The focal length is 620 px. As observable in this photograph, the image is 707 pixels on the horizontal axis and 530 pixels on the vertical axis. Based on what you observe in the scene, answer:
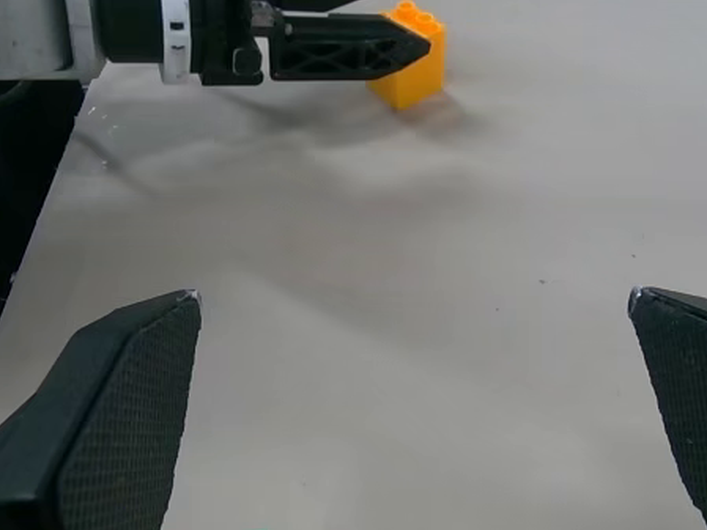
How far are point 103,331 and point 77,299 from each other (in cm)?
19.1

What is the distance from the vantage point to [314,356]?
222 mm

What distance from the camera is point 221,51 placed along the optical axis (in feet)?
0.823

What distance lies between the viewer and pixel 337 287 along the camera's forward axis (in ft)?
0.793

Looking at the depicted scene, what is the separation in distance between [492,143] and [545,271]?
0.251 ft

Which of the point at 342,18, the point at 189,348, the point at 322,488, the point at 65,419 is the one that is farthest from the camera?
the point at 342,18

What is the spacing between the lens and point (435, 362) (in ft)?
0.710

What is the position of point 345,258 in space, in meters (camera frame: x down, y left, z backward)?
(-0.003, 0.003, -0.250)

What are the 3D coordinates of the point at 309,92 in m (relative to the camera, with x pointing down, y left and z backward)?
(-0.090, 0.023, -0.319)

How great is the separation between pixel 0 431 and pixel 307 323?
0.170 metres

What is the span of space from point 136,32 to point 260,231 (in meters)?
0.094

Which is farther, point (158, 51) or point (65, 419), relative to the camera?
point (158, 51)

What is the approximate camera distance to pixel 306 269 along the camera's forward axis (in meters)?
0.248

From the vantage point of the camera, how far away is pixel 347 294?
239 mm

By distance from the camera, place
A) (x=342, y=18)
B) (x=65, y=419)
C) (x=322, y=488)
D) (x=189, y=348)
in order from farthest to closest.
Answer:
(x=342, y=18) → (x=322, y=488) → (x=189, y=348) → (x=65, y=419)

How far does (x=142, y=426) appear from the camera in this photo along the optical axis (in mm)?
76

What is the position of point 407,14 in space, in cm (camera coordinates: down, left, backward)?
(-12.0, -2.6, -29.4)

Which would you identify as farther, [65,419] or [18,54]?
[18,54]

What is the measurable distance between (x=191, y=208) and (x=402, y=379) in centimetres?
12.5

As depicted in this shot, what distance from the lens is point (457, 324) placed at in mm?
225

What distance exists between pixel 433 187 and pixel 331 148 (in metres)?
0.055

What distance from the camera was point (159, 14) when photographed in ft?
0.787

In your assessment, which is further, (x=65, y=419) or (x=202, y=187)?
(x=202, y=187)
